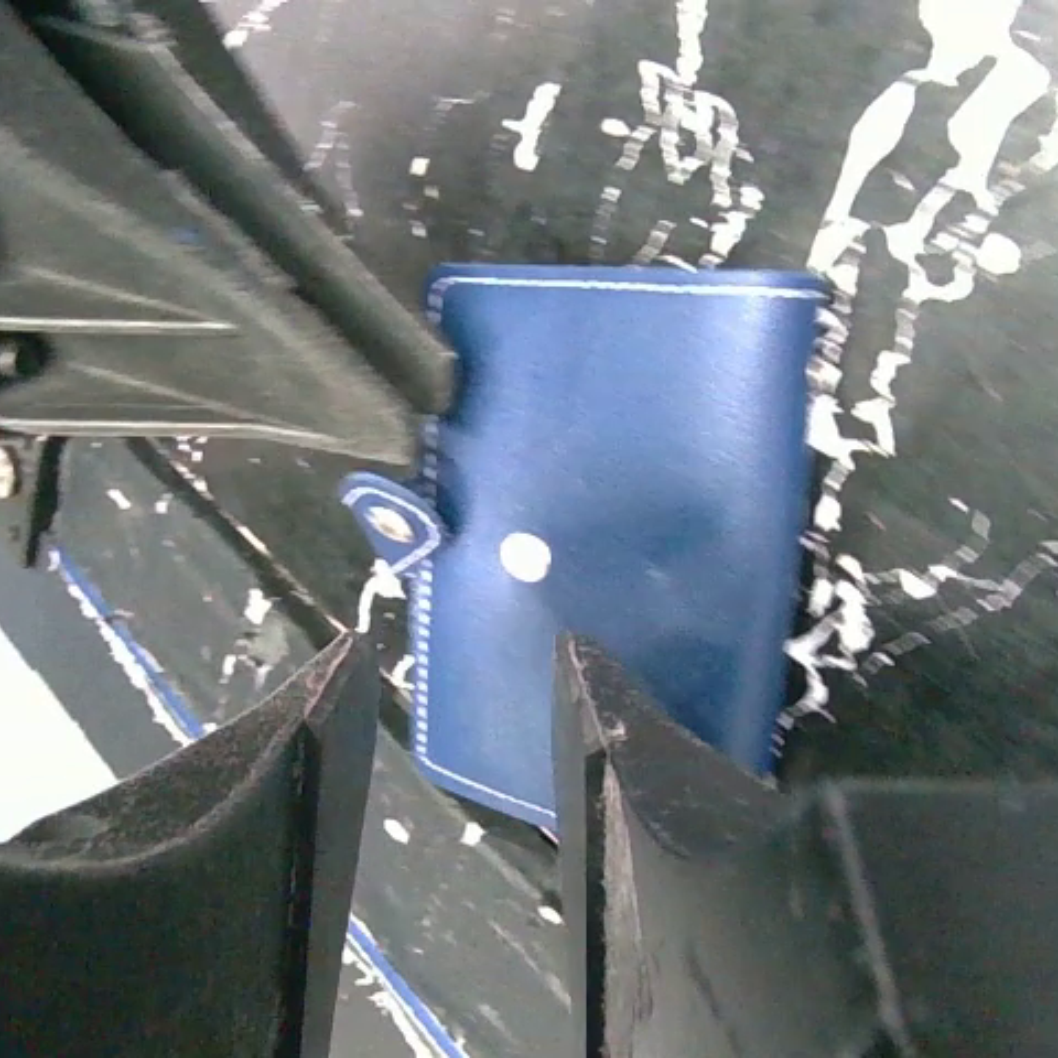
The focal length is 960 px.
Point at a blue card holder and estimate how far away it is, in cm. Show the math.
Position in the image: (594, 519)
Endpoints: (362, 528), (799, 557)
Apparent span = sqrt((799 - 362)**2 + (557 - 528)**2) = 438 px
Actual span ~ 8.4 cm
Depth = focal length * actual span / apparent span = 960 * 8.4 / 438 = 18.4 cm
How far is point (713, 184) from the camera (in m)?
0.165
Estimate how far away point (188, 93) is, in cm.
14.5
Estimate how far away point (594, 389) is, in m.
0.165
